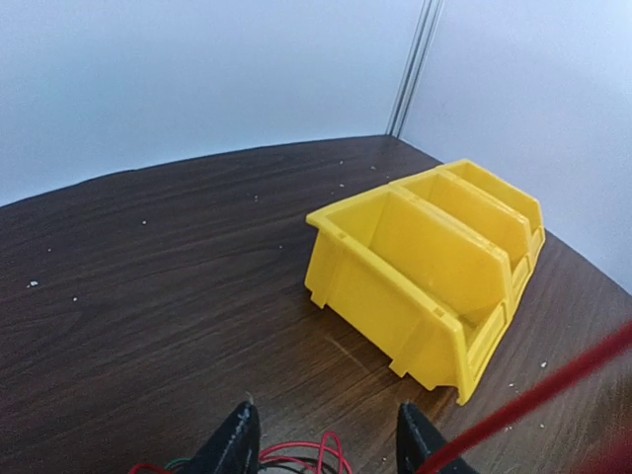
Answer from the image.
> Depth of pixel column 607, row 201 from the viewer (metres)?
0.483
> Let me know the depth of pixel column 532, row 101. In metres, please.
0.543
> Quick sanity check: pixel column 539, row 125 more than 1 meter out from the camera?
No.
> Is pixel column 471, row 403 at less than 0.6 meters from the camera?
Yes.
> depth check: pixel column 120, row 368 vs pixel column 470, row 405, which is farther
pixel column 470, row 405
> Quick check: how far is pixel column 177, row 233 from pixel column 120, row 368 (metres)?
0.165
> Next, the distance between pixel column 471, row 403 and pixel column 470, row 405. In metres, please.
0.003
